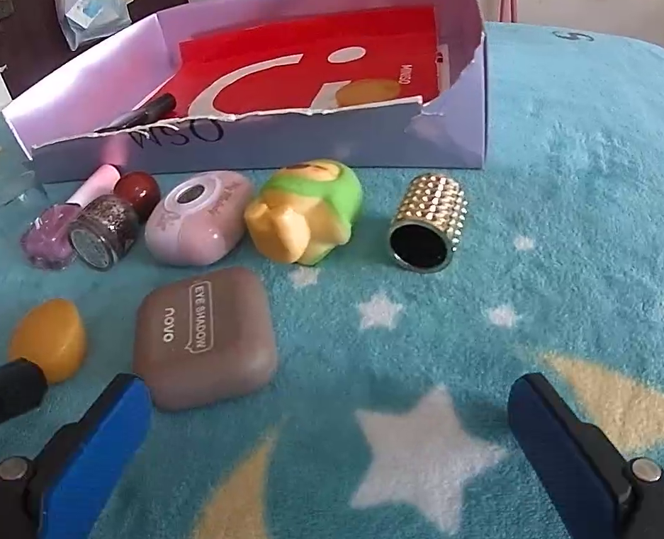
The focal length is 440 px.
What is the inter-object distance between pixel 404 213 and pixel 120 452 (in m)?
0.12

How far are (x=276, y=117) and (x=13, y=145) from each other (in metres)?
0.39

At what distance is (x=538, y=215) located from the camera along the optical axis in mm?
167

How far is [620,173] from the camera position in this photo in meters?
0.18

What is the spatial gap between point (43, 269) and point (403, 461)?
20.5cm

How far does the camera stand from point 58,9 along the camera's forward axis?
0.75 metres

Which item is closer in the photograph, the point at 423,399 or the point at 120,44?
the point at 423,399

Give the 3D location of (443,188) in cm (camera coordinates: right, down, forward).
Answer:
(4.1, -3.0, 15.3)

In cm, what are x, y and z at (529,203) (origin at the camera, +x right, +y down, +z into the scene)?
(8.6, -2.8, 17.3)

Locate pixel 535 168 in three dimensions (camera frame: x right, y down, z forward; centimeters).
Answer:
(9.8, -4.8, 19.0)

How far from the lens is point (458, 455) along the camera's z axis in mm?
108

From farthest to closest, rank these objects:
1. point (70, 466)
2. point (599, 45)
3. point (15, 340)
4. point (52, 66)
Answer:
point (52, 66) → point (599, 45) → point (15, 340) → point (70, 466)

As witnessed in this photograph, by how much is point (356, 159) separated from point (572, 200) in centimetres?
10.4

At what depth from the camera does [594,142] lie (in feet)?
0.66

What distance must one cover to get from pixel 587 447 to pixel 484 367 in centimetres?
5.4

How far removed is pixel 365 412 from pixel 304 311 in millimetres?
45

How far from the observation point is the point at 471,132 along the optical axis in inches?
7.11

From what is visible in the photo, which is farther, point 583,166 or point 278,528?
point 583,166

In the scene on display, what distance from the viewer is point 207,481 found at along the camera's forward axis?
11.3 cm

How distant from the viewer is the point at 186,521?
10.5 cm

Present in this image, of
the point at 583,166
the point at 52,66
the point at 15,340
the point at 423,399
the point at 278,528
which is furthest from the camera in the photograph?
the point at 52,66

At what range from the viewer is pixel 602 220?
15.8cm
